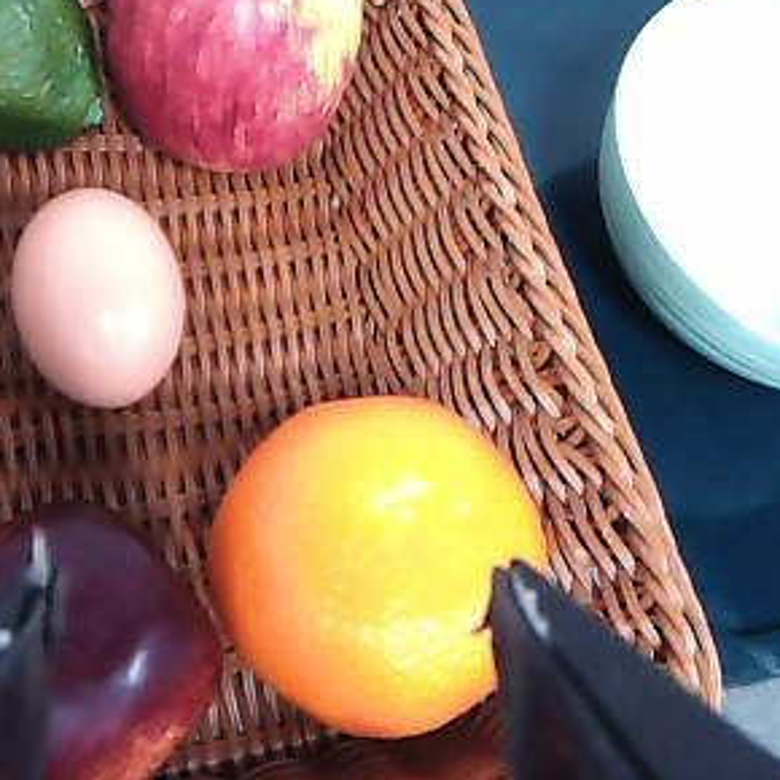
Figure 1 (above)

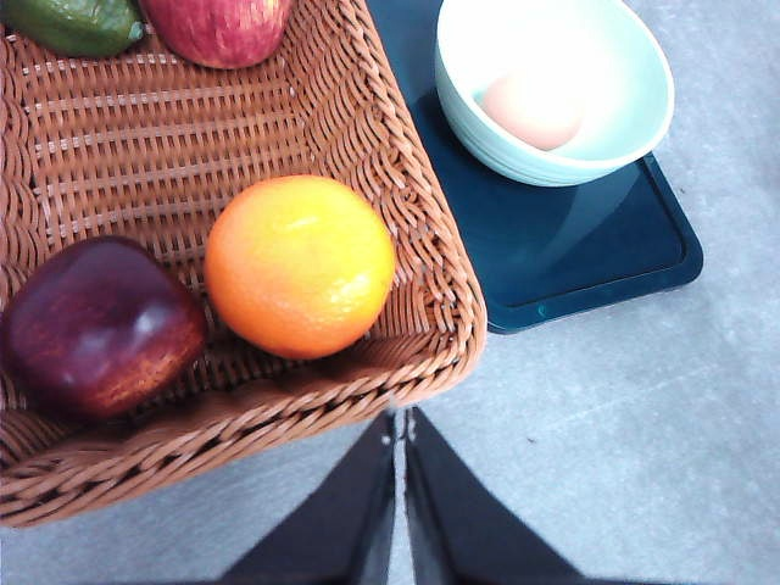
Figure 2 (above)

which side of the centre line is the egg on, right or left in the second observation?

right

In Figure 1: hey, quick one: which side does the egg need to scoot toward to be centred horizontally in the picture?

right

